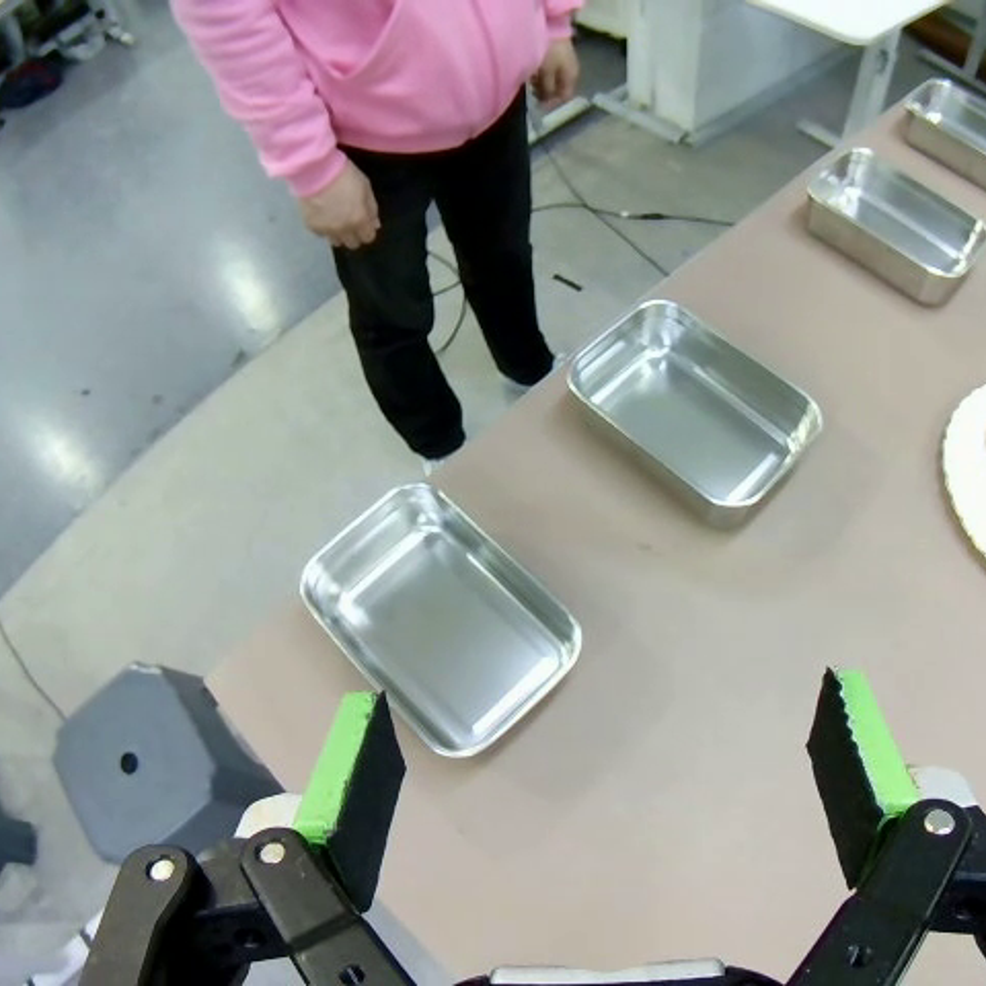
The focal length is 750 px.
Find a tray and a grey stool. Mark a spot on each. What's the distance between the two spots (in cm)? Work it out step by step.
Tray: pixel (446, 625), depth ≈ 54.0 cm
Grey stool: pixel (153, 769), depth ≈ 92.8 cm
Gap across the image ≈ 57.8 cm
Depth gap = 92.8 - 54.0 = 38.8 cm
Distance = sqrt(gap across the image^2 + depth gap^2) = sqrt(57.8^2 + 38.8^2) = 69.6 cm
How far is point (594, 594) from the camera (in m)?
0.55
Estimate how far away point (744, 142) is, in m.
2.15
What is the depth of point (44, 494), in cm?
173.0
